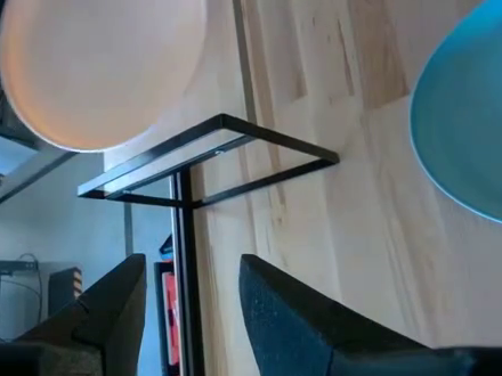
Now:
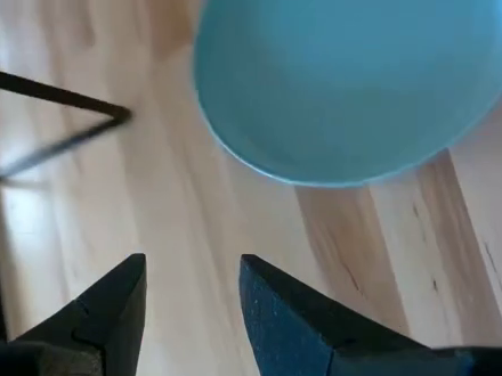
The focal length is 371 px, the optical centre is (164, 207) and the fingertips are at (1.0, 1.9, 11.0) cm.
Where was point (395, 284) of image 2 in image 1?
out of view
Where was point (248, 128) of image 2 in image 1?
[468, 172]
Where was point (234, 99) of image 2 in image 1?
[453, 146]
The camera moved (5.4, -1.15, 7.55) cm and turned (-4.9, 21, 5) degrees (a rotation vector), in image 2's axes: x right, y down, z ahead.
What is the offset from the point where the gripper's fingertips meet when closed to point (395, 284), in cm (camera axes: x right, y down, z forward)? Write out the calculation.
Same point in image 1: out of view, so can't triangulate
Depth by eye ≈ 22.6 cm
Right of the camera ≈ 14.2 cm
Down from the camera ≈ 4.8 cm
From the fingertips = (right, down, depth) − fingertips = (14.2, 4.8, 22.6) − (1.0, 1.9, 11.0) = (13.2, 2.9, 11.6) cm
Between the fingers? no
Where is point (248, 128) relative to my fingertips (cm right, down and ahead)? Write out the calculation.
Same point in image 1: (468, 172)
Lens distortion: small, but the parallax is too slight for a reliable depth
Depth by eye ≈ 26.3 cm
Right of the camera = (x − centre x) × depth / focal length = (248 − 164) × 26.3 / 371 = 6.0 cm
Down from the camera = (y − centre y) × depth / focal length = (128 − 207) × 26.3 / 371 = -5.6 cm
From the fingertips = (right, down, depth) − fingertips = (6.0, -5.6, 26.3) − (1.0, 1.9, 11.0) = (5.0, -7.5, 15.3) cm
Between the fingers? no
